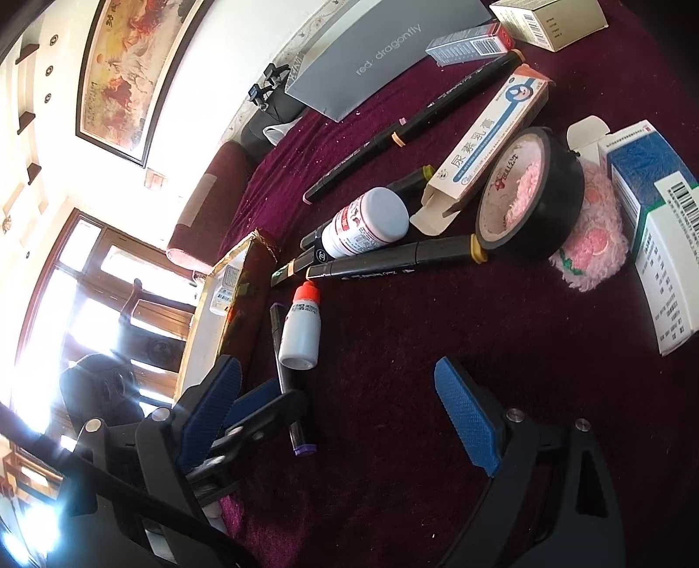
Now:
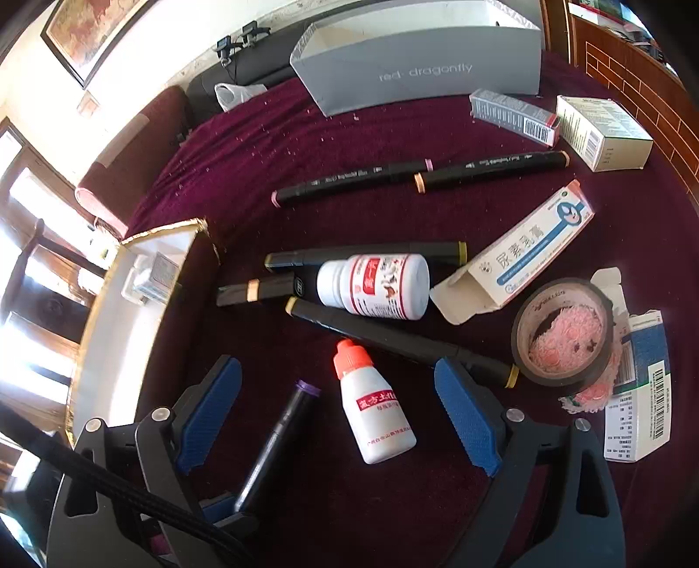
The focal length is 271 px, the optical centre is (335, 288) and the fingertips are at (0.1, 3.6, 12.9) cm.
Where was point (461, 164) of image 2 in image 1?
[425, 107]
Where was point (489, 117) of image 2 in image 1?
[451, 58]
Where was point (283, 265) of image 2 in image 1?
[310, 242]
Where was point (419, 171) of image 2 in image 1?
[395, 130]
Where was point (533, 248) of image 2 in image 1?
[485, 138]
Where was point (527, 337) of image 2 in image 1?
[498, 218]
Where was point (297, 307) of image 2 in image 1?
[311, 270]
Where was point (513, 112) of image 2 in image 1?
[460, 42]
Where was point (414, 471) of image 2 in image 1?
[411, 389]
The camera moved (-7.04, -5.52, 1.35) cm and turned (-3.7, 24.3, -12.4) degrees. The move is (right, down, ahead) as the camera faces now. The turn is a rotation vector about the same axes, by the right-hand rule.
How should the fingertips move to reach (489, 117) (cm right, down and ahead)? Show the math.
Match in image 1: (451, 58)
Lens distortion: too large to triangulate
Depth by eye ≈ 19.9 cm
Right of the camera ≈ 15.5 cm
Down from the camera ≈ -17.2 cm
Offset = (right, down, depth) − fingertips = (15.5, -17.2, 19.9) − (0.1, 3.6, 12.9) = (15.4, -20.8, 7.0) cm
Between the fingers? no
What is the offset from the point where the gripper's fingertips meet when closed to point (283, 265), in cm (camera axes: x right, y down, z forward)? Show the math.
Match in image 1: (310, 242)
Lens distortion: small
Corrected for the turn = (310, 242) rotated by (3.7, -24.3, 12.4) degrees = (196, 197)
Shift in x = 196 − 283 = -87 px
Pixels from centre = 196 − 335 = -139 px
Depth = (focal length × move right − pixels from centre × move ahead) / shift = (271 × (-7.04) − (-139) × 1.35) / (-87) = (-1907.84 − (-187.65)) / (-87) = -1720.19 / (-87) = 19.8 cm
Right of the camera = (x − centre x) × depth / focal length = (283 − 335) × 19.8 / 271 = -3.8 cm
Down from the camera = (y − centre y) × depth / focal length = (265 − 288) × 19.8 / 271 = -1.7 cm
Offset = (right, down, depth) − fingertips = (-3.8, -1.7, 19.8) − (0.1, 3.6, 12.9) = (-3.9, -5.3, 6.9) cm
Between the fingers? no
